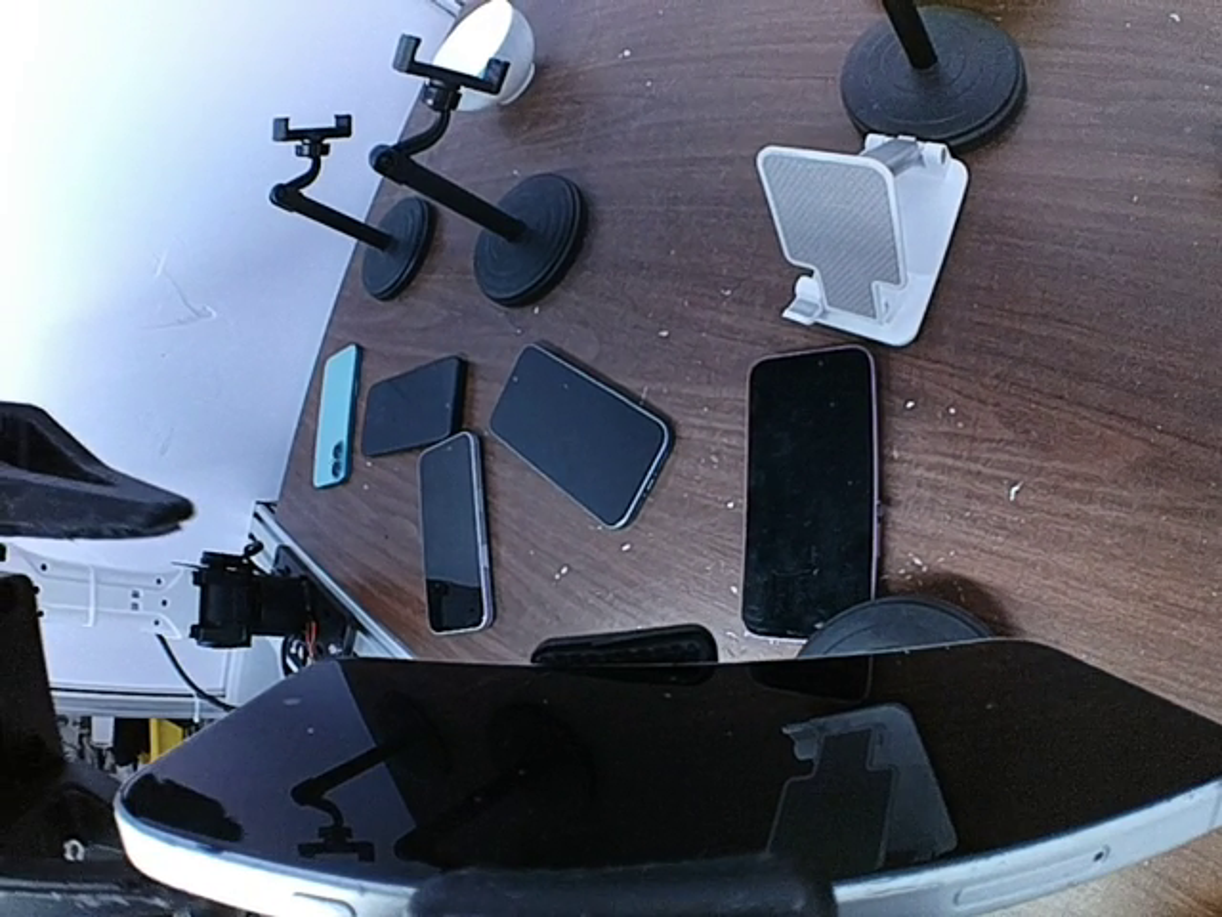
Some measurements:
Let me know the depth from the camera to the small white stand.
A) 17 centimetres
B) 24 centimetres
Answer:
B
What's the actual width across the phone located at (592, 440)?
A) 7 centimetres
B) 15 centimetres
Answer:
A
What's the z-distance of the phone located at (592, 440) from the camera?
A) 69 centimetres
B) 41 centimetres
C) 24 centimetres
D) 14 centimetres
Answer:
B
